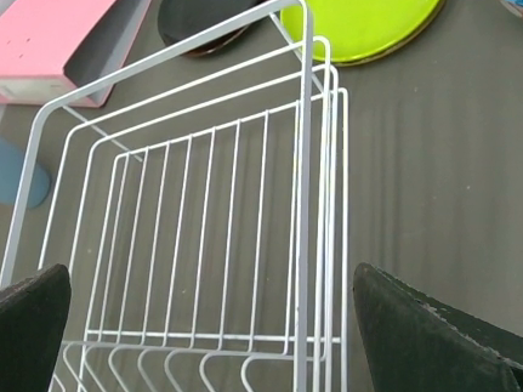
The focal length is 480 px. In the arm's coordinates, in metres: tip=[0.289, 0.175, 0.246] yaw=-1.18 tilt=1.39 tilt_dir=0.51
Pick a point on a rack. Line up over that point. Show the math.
Rack: pixel (197, 210)
Spot straight below the gripper: (393, 372)
Error right in the picture ≈ -0.162 m
Error up in the picture ≈ 0.165 m
Picture right, in the arm's axes = (cos(yaw), sin(yaw)) = (cos(-1.18), sin(-1.18)) = (0.381, -0.925)
Picture up, in the arm's axes = (-sin(yaw), cos(yaw)) = (0.925, 0.381)
Move = error right · picture right + error up · picture up = -0.162 · (0.381, -0.925) + 0.165 · (0.925, 0.381) = (0.091, 0.213) m
Target = tip + move = (0.289, 0.175) + (0.091, 0.213) = (0.380, 0.388) m
Distance to move = √(0.091² + 0.213²) = 0.232 m
Already lined up (within 0.02 m)? 0.232 ≥ 0.02, so no
